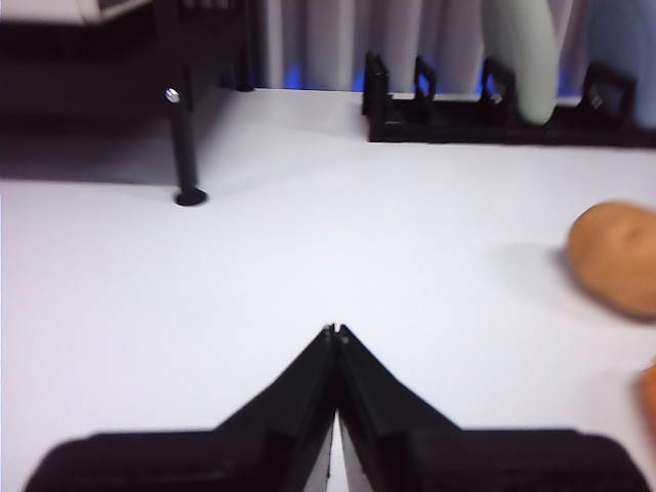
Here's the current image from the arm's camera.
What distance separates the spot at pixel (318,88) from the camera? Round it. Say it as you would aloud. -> seventy-six centimetres
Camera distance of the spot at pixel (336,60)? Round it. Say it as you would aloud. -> seventy-two centimetres
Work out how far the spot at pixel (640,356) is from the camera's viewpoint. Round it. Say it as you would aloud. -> twenty-eight centimetres
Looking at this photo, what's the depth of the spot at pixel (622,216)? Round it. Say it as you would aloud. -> thirty centimetres
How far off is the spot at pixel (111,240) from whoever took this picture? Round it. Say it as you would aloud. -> thirty-six centimetres
